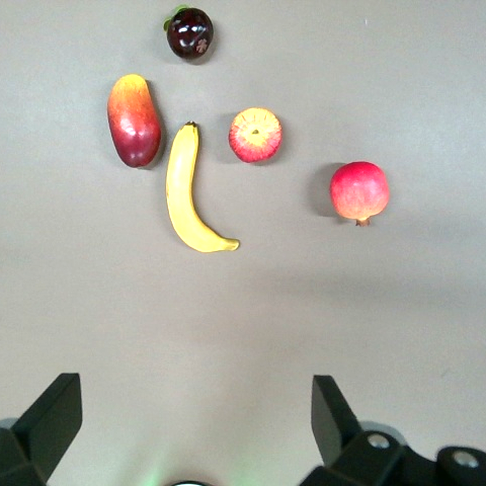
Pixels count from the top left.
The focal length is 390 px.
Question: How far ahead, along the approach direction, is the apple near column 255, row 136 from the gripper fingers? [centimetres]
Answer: 35.0 cm

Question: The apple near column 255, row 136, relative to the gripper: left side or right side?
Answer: Right

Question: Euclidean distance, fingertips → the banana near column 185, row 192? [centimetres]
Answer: 40.9 cm

